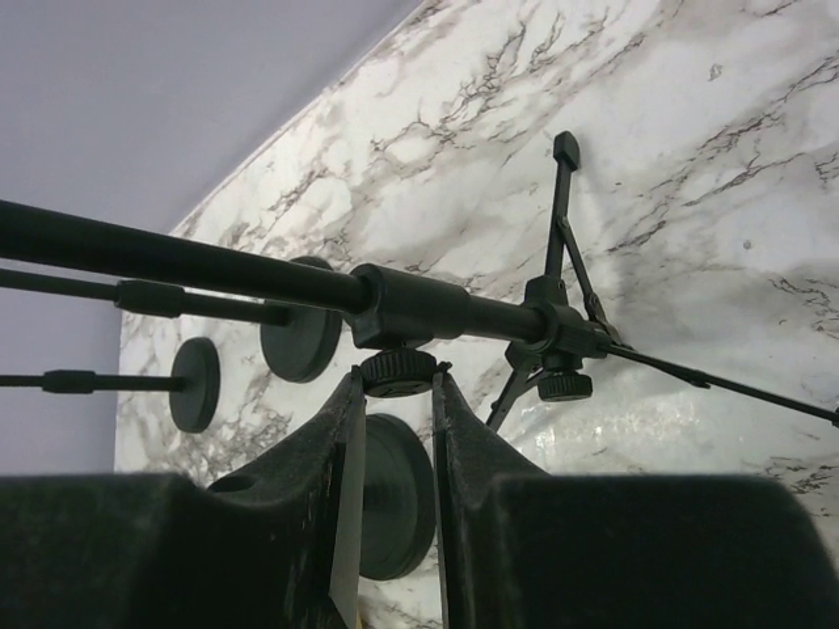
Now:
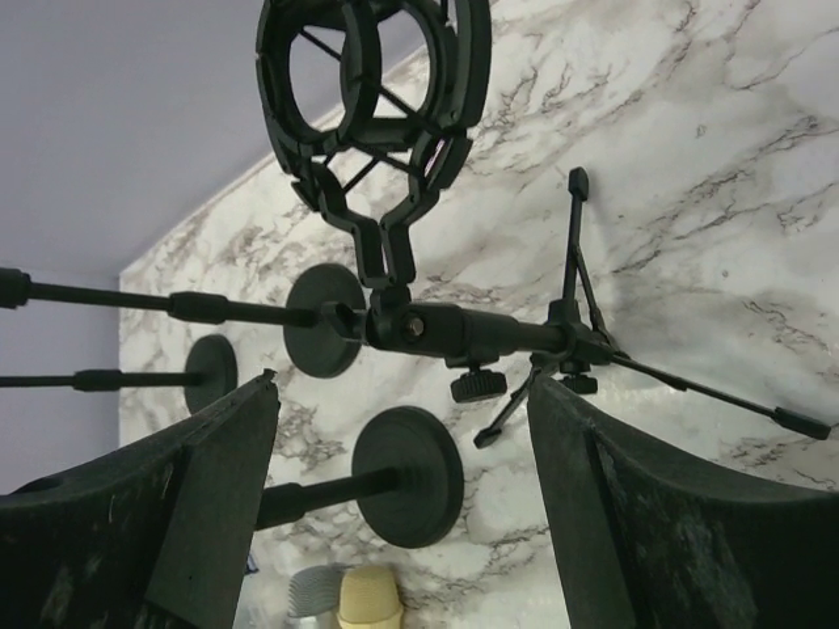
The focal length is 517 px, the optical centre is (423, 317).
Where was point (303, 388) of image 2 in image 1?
[279, 394]
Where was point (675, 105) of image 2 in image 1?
[684, 45]
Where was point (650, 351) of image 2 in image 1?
[656, 346]
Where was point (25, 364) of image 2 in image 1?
[24, 368]
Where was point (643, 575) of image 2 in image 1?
on the gripper
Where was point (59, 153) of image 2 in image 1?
[43, 146]
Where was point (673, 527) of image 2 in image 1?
on the gripper
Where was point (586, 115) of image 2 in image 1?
[579, 69]
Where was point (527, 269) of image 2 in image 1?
[511, 252]
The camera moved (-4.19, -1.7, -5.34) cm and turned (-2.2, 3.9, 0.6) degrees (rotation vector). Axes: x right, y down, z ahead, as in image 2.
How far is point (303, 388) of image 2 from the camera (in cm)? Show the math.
Same point in image 1: (279, 394)
Lens distortion: small
With the camera's turn undone = (279, 394) rotated by (2.2, -3.9, -0.6) degrees = (242, 377)
Shift in x = 242 - 303 = -61 px
Pixels from centre = 242 - 423 = -181 px
Depth = (focal length × move right - pixels from centre × move ahead) / shift = (517 × (-4.19) - (-181) × (-5.34)) / (-61) = (-2166.23 - 966.54) / (-61) = -3132.77 / (-61) = 51.4 cm
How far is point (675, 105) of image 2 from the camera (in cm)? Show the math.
Same point in image 1: (684, 45)
Lens distortion: small
With the camera's turn undone = (684, 45) rotated by (2.2, -3.9, -0.6) degrees = (643, 26)
Shift in y = 26 - 105 = -79 px
Pixels from centre = 26 - 317 = -291 px
Depth = (focal length × move down - pixels from centre × move ahead) / shift = (517 × (-1.7) - (-291) × (-5.34)) / (-79) = (-878.9 - 1553.94) / (-79) = -2432.84 / (-79) = 30.8 cm
